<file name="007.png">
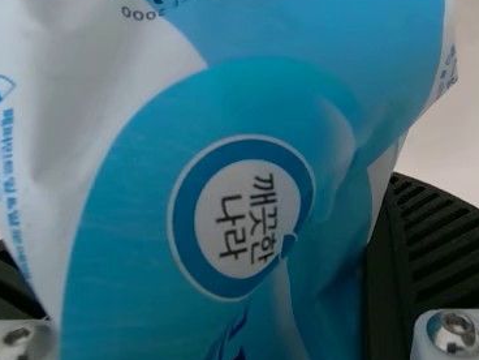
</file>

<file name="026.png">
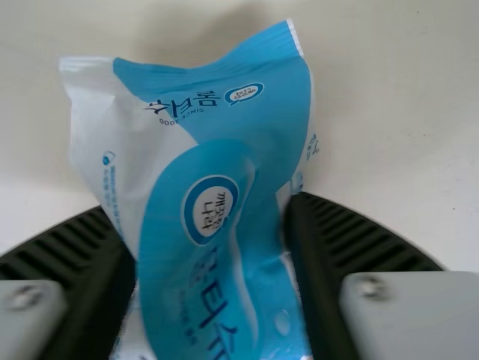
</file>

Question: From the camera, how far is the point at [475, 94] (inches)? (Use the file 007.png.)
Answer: 7.4 inches.

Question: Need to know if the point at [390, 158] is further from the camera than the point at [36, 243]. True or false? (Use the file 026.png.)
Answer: True.

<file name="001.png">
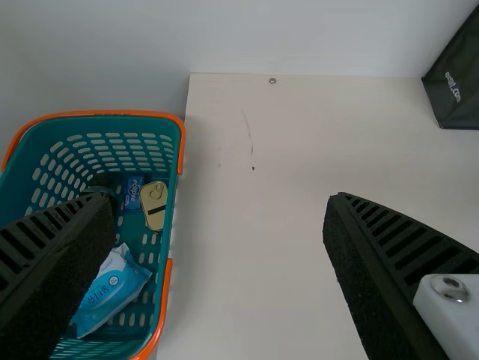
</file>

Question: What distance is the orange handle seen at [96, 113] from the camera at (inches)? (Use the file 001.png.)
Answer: 19.6 inches.

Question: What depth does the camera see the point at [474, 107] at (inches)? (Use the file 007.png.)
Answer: 7.4 inches.

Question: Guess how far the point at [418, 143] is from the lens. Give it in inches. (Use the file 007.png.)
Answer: 7.6 inches.

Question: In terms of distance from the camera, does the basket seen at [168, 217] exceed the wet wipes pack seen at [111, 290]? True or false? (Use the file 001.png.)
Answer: False.

